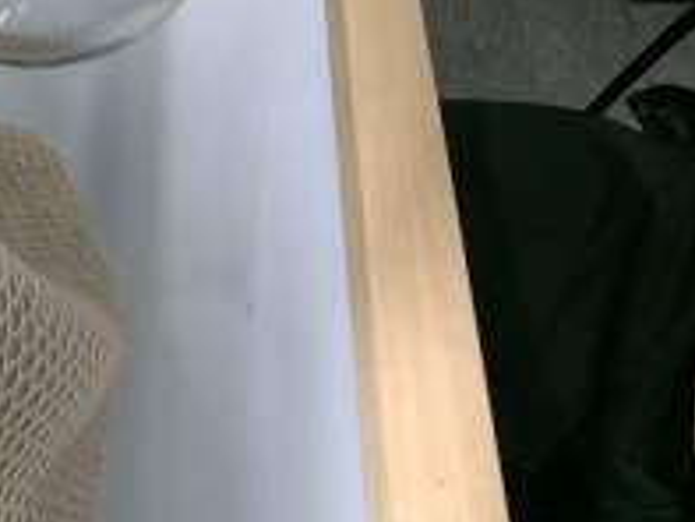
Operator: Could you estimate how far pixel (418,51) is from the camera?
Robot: 0.369 m
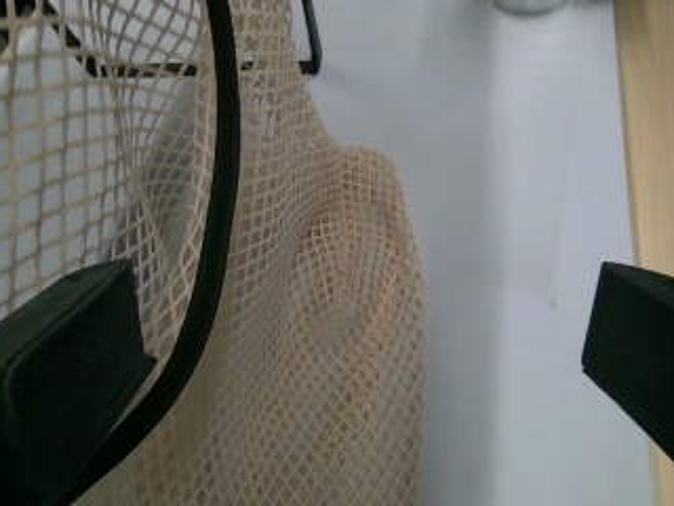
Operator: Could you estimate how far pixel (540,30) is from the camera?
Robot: 0.319 m
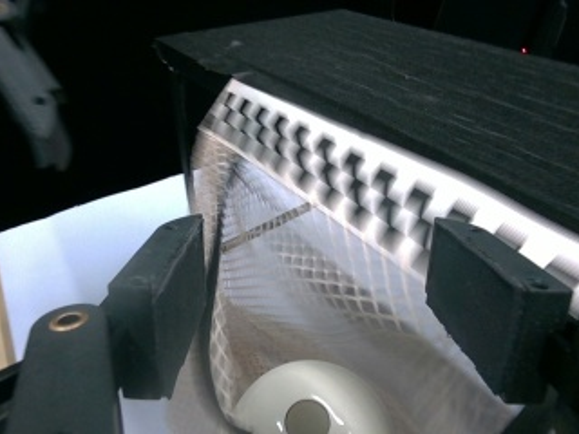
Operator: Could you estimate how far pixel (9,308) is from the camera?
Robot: 0.359 m
